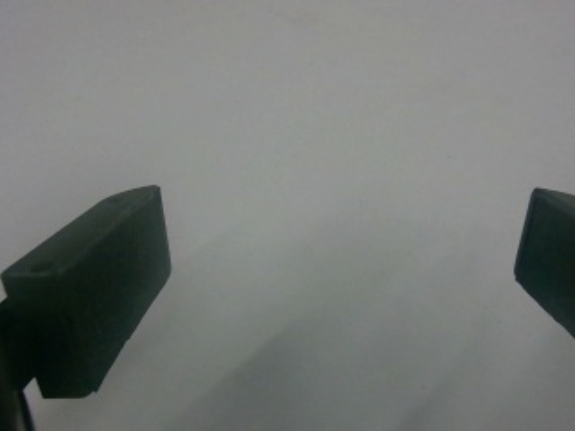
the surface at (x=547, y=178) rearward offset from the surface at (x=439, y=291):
2.9 centimetres.
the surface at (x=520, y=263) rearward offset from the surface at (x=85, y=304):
2.0 centimetres.
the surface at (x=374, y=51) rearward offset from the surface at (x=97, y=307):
16.9 centimetres.
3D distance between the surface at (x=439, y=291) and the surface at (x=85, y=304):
10.7 centimetres.
